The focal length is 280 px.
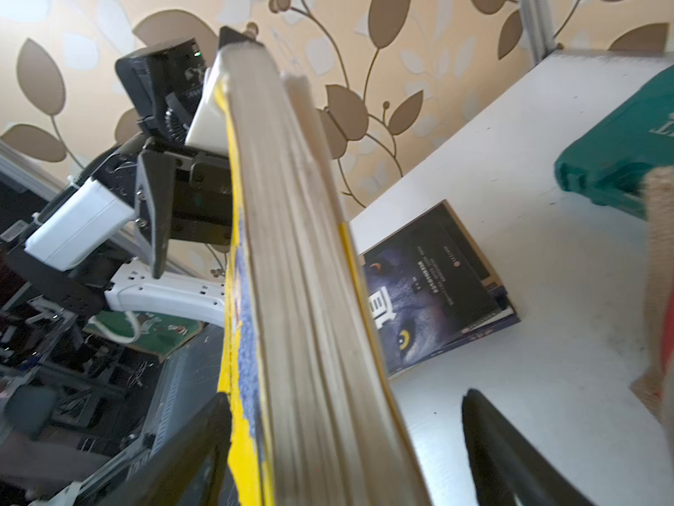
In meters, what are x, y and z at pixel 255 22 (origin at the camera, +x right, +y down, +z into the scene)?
(-0.157, -0.415, 0.542)

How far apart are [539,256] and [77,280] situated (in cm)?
61.9

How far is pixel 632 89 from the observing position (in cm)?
42.1

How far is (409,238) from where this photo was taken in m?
0.40

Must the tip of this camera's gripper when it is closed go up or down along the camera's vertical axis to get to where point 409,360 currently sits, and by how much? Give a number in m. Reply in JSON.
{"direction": "down", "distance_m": 0.059}

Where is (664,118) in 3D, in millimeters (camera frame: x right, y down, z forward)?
(370, -141, 311)

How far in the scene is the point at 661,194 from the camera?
0.12 metres

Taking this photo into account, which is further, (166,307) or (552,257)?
(166,307)

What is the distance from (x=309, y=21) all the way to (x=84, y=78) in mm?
445

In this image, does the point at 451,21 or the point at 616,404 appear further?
the point at 451,21

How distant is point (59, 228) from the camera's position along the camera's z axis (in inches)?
12.67

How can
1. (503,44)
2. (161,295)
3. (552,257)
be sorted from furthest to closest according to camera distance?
(503,44) > (161,295) > (552,257)

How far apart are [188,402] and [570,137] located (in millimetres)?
930

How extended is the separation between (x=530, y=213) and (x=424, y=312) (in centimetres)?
23.6

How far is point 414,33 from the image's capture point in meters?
0.60

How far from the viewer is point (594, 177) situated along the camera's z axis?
33.3cm

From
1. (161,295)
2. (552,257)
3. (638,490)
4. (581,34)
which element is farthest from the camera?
(581,34)

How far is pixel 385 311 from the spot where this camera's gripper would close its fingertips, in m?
0.26

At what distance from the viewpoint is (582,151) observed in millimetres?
354

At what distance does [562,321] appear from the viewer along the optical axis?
31.5 cm

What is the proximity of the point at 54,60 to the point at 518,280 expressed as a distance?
85.3 centimetres

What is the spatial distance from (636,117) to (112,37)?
32.41 inches

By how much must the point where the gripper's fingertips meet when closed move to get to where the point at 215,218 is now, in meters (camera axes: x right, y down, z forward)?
(-0.103, -0.076, 0.141)

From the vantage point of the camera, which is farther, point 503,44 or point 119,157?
point 503,44

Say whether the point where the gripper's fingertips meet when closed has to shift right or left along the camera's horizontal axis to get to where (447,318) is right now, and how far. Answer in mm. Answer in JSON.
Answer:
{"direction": "right", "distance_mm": 118}

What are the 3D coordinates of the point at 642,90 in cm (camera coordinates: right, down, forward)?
(38.4, -19.0, 34.7)

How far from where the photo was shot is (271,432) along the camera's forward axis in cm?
6.9
